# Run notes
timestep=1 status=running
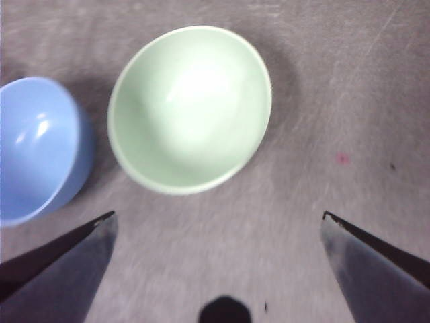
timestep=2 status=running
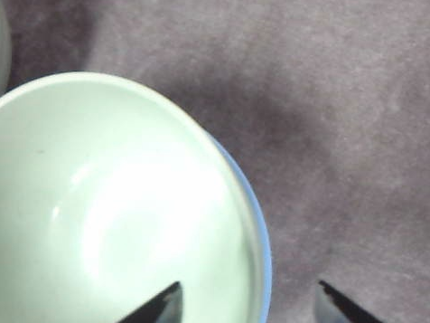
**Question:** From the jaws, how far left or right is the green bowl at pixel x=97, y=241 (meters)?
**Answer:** 0.073 m to the left.

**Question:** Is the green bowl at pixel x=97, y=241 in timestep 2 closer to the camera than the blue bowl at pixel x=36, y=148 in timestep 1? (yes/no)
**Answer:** Yes.

